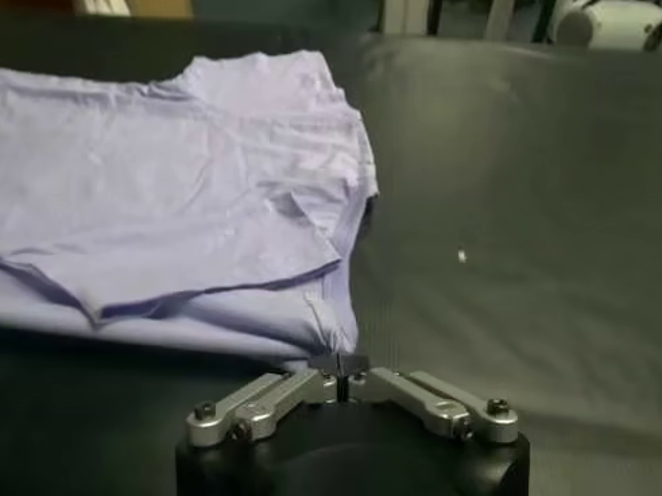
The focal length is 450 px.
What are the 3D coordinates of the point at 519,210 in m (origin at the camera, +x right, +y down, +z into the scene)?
(0.147, -0.029, 0.351)

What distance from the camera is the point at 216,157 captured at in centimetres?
36.6

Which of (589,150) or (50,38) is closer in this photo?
(589,150)

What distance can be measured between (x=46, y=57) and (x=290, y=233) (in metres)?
0.452

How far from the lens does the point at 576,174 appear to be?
1.264ft

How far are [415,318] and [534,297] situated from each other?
81 mm

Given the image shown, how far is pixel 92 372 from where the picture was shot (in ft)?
0.815

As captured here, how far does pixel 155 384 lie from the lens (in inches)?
9.61

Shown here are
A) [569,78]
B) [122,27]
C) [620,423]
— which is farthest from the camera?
[122,27]

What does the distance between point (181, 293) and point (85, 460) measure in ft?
0.315

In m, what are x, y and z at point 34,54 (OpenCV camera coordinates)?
(-0.365, -0.237, 0.532)

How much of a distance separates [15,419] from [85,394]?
36mm

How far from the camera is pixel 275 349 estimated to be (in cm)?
25.6

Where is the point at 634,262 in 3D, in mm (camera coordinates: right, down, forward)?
(213, 10, 316)

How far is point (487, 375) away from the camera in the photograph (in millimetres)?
251

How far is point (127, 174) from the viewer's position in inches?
13.88

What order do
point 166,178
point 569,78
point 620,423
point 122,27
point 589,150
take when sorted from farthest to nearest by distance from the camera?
point 122,27
point 569,78
point 589,150
point 166,178
point 620,423

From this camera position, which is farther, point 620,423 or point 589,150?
point 589,150

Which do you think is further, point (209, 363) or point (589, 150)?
point (589, 150)

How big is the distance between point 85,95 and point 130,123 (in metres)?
0.074

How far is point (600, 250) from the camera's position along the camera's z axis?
323 mm

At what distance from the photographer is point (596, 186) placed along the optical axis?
374mm

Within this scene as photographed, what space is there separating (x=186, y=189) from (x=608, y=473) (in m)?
0.316
